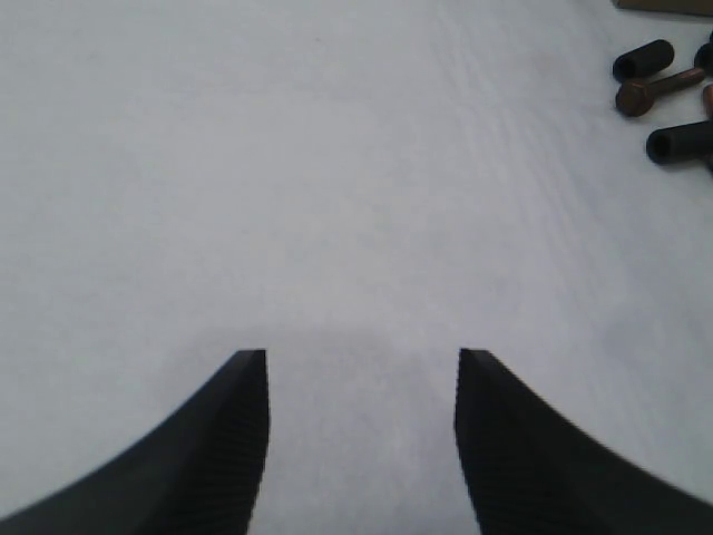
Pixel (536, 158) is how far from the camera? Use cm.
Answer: 27.8 cm.
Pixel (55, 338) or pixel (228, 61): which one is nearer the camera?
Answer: That's pixel (55, 338).
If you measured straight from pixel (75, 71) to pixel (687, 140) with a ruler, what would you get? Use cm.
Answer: Roughly 30.4 cm.
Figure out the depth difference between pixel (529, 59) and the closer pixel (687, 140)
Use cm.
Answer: Something like 4.7 cm.
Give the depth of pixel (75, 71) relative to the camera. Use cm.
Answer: That's 26.8 cm.
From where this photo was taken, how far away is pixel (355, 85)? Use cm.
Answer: The camera is 29.2 cm from pixel (355, 85).
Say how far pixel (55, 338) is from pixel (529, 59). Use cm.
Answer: Approximately 28.4 cm.
